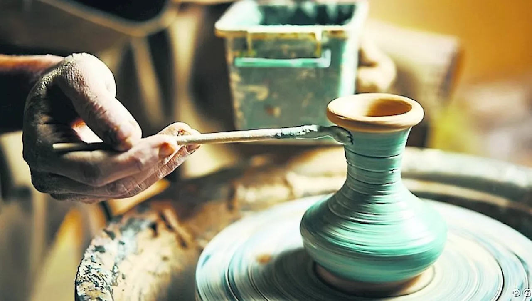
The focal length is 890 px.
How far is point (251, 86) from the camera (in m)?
0.76
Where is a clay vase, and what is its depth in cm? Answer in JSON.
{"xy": [374, 200], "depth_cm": 59.8}
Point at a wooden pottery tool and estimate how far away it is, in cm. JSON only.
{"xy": [233, 137], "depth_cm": 57.1}
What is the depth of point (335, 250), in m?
0.59
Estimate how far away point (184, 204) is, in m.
0.77
